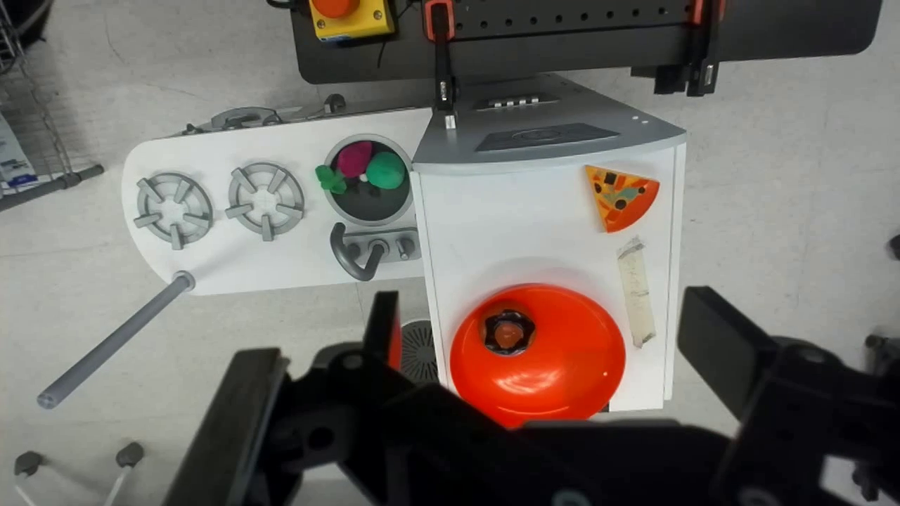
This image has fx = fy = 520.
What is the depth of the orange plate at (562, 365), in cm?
54.4
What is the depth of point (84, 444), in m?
1.76
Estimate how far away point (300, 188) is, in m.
0.90
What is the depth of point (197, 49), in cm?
124.6
